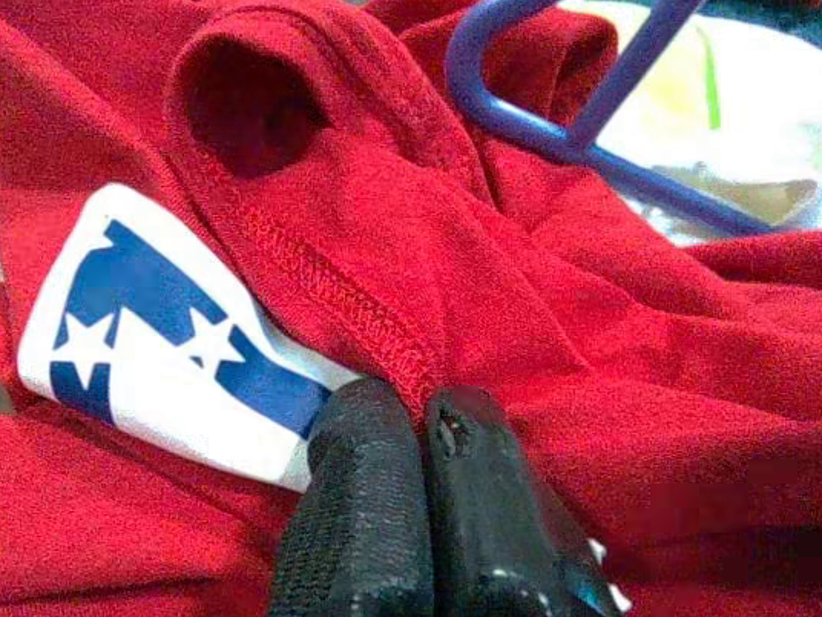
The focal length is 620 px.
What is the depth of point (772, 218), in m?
0.15
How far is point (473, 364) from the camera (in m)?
0.10
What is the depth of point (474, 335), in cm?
10.5
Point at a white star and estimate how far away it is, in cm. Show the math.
Location: (85, 349)
Edges: (82, 324), (82, 387)
Size in the image = 387 - 324 = 63 px
Real size ≈ 1.1 cm
Depth = focal length * real size / size in the image = 620 * 1.1 / 63 = 10.8 cm
